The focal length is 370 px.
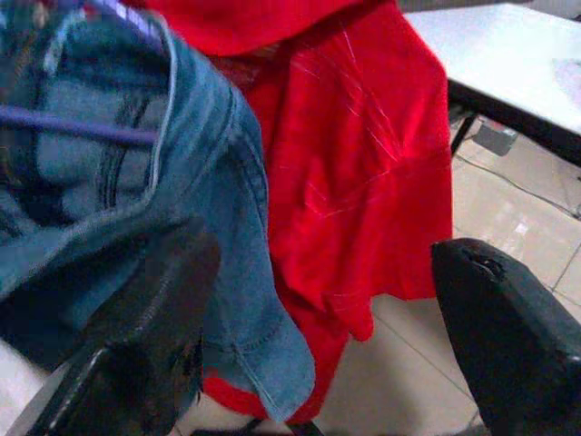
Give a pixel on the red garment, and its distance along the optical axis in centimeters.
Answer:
(363,164), 28.8 centimeters

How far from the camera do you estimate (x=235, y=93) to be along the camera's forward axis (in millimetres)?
171

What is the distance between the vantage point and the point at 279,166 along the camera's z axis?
12.12 inches

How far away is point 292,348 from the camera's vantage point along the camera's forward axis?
1.080 feet

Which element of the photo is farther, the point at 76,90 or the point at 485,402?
the point at 76,90

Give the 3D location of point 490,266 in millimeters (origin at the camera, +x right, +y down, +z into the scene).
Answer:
(42, 10, 78)

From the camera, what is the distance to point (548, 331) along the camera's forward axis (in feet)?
0.20

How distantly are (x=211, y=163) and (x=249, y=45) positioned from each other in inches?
4.48

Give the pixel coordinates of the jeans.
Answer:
(136, 181)

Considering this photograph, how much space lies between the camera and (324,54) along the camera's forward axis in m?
0.26

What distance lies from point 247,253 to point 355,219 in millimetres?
114

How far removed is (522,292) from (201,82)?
13.5 centimetres

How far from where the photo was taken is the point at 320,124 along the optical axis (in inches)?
11.39

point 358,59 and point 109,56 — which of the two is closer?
point 109,56

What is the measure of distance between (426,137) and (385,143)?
0.03 meters

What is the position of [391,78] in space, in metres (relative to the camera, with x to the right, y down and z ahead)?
(0.068, -0.096, 0.254)

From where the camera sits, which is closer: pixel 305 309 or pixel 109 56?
pixel 109 56

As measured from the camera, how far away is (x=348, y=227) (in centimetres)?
32.3

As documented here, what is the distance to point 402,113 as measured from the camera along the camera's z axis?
0.26 meters
